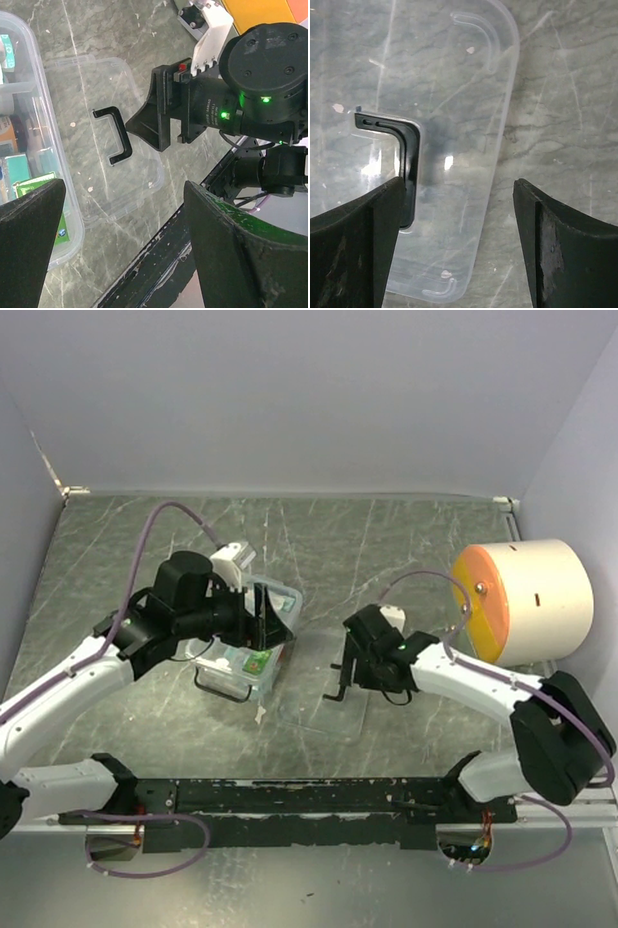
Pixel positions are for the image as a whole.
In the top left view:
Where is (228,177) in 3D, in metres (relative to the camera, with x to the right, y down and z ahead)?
(0.152, 0.048, 0.528)

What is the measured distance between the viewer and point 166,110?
0.28 metres

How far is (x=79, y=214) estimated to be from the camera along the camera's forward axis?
0.720 ft

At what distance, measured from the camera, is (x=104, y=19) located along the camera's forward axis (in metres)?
0.39

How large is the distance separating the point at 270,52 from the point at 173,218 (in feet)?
1.05

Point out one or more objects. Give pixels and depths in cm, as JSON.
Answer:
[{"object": "black handle", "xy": [123, 131], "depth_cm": 38.8}]

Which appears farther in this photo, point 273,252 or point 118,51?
point 118,51

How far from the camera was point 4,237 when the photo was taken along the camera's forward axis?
0.261 ft

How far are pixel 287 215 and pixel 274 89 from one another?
60.5 centimetres

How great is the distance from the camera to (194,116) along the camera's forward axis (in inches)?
11.62

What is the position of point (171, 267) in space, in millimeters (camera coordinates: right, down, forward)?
(30, 195, 432)

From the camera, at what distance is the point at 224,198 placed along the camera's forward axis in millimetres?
516

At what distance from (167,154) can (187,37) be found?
0.24 m

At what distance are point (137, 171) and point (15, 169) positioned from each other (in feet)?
0.63

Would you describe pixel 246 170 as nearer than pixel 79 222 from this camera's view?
No

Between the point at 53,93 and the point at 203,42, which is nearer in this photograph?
the point at 203,42

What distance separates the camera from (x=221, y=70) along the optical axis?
0.690 feet

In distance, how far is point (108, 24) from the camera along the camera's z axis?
15.40 inches
